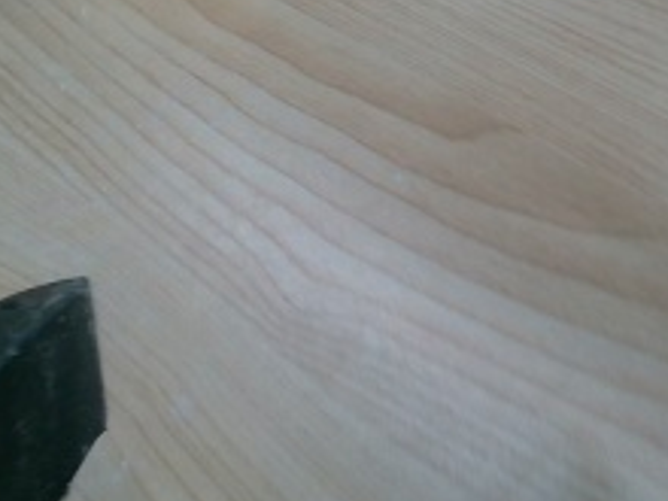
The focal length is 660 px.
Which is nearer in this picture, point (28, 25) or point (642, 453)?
point (642, 453)

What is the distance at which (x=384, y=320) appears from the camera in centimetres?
14.9

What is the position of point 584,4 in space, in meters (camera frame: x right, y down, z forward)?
(0.075, -0.073, 0.194)

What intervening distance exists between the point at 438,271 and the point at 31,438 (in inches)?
3.90

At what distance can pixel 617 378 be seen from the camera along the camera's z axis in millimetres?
136

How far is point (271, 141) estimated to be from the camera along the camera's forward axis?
0.179 meters

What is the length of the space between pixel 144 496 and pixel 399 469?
5.2cm

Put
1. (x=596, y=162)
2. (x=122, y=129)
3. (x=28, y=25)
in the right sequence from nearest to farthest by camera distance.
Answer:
(x=596, y=162) → (x=122, y=129) → (x=28, y=25)

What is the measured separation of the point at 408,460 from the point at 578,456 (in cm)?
3.4

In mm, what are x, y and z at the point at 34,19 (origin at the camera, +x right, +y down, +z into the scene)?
(-95, -73, 216)

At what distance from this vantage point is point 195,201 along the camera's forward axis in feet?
0.562

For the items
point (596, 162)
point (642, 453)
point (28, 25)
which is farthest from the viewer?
point (28, 25)

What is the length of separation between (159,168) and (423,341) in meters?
0.085

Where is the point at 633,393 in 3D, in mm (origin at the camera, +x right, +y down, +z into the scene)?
(62, 30, 134)

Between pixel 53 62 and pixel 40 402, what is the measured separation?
0.156m

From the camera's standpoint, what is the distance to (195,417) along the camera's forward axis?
142 millimetres

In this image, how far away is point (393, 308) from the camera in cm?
15.0

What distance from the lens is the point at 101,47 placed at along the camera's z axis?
20.6cm

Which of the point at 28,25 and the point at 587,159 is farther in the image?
the point at 28,25

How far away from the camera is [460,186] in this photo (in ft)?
0.542

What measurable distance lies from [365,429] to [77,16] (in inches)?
6.38

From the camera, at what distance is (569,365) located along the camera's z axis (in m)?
0.138

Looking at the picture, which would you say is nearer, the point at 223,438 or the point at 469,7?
the point at 223,438
